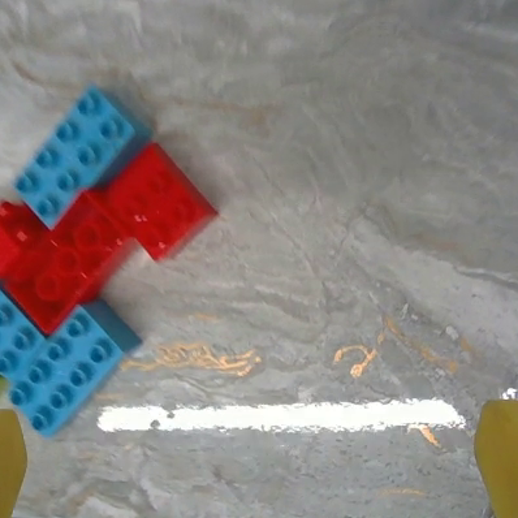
In this image, the depth of the blue brick at (99, 138) is roughly 22.8 cm.
The real-world length of the blue brick at (99, 138) comes to approximately 6.4 cm.
The estimated width of the blue brick at (99, 138) is 3.3 cm.
